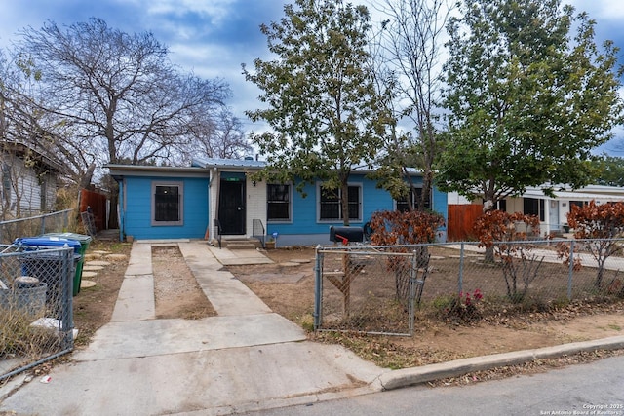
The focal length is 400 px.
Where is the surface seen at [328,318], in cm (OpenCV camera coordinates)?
(22, 151, 548)

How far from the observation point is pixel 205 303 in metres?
6.30

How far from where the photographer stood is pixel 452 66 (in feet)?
33.2

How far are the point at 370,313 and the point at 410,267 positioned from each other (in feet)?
2.76

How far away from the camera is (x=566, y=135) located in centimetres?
872

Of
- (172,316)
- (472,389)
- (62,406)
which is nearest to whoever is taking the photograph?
(62,406)

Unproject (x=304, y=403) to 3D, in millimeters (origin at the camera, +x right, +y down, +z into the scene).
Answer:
(-62, 1670, 3418)

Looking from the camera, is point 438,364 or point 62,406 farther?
point 438,364

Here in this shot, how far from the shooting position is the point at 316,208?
1530 cm

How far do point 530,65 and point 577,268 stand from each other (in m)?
4.18

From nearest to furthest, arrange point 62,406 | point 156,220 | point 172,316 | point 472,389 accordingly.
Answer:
point 62,406, point 472,389, point 172,316, point 156,220

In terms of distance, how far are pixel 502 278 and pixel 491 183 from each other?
13.0 feet

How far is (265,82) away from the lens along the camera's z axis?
11773mm

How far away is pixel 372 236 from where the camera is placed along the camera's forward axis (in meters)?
6.07

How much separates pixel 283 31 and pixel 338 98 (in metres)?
2.62

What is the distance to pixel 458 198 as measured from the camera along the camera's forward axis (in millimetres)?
21391

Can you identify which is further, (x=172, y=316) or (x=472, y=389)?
(x=172, y=316)

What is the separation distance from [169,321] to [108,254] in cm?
662

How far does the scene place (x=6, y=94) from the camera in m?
10.9

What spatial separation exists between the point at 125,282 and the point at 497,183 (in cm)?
897

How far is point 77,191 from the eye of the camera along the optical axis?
15500mm

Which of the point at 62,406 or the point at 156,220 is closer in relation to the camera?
the point at 62,406

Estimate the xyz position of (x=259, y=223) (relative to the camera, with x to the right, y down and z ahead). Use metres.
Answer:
(-1.84, 0.55, 14.18)
